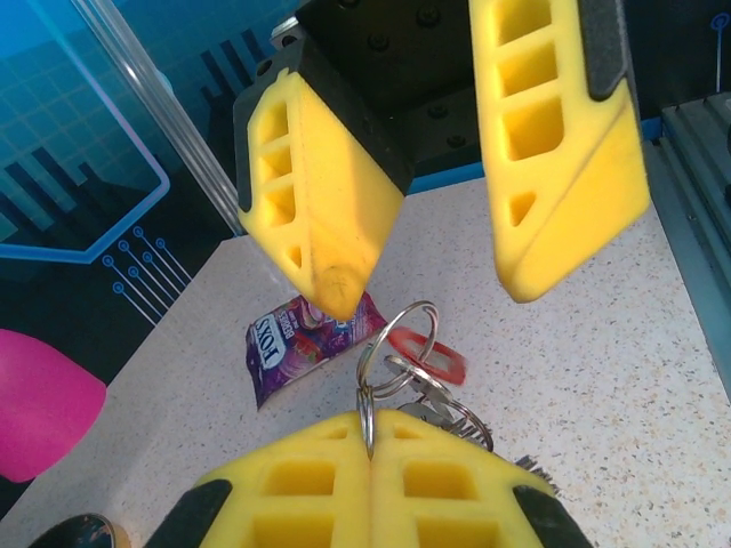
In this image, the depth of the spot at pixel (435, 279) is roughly 50.9 cm.
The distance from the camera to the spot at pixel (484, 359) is 39.4 cm.
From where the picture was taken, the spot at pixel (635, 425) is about 29.9 cm away.
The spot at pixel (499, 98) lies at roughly 8.3 cm from the camera.
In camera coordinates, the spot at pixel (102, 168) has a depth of 67.5 cm.
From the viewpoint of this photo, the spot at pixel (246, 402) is 48.2 cm away.
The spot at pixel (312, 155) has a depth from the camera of 11.3 cm.
